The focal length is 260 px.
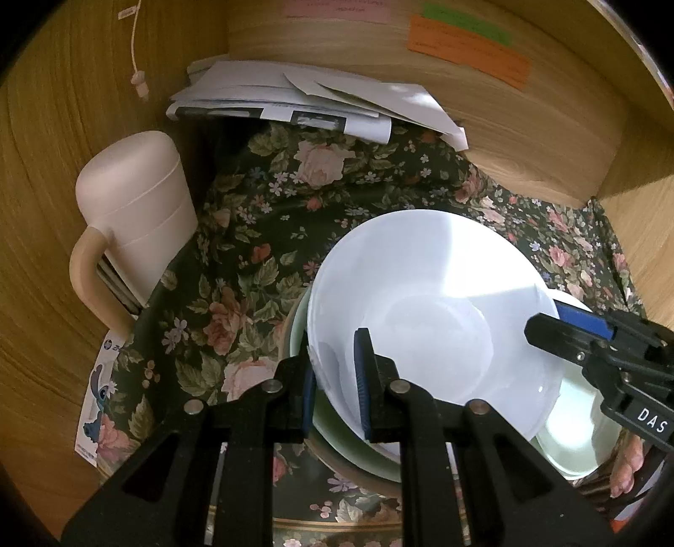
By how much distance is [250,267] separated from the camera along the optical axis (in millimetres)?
236

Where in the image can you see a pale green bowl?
[337,433]

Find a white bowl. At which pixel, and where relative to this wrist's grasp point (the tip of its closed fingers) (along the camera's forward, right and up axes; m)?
(421, 294), offset (0.029, 0.055, 0.020)

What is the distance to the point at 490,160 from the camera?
0.37 meters

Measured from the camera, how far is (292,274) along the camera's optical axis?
8.97 inches

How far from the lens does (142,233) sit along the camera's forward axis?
12.6cm

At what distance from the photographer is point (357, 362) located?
0.322 feet

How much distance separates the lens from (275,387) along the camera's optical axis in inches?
3.09

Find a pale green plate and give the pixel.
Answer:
[577, 441]

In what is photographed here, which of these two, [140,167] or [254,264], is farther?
[254,264]

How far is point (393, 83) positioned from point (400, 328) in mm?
291

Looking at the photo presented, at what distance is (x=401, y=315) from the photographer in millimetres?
152

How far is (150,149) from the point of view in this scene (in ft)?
0.37

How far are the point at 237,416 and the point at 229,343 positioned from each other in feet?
0.48

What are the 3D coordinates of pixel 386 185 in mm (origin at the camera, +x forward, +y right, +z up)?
(304, 61, 106)

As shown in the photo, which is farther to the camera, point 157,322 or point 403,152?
point 403,152

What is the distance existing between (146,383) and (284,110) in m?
0.23

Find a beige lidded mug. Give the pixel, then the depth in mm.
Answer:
[135,210], 114 mm

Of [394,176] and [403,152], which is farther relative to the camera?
[394,176]

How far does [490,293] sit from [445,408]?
0.366ft

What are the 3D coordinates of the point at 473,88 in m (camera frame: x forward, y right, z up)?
(0.283, 0.212, 0.282)
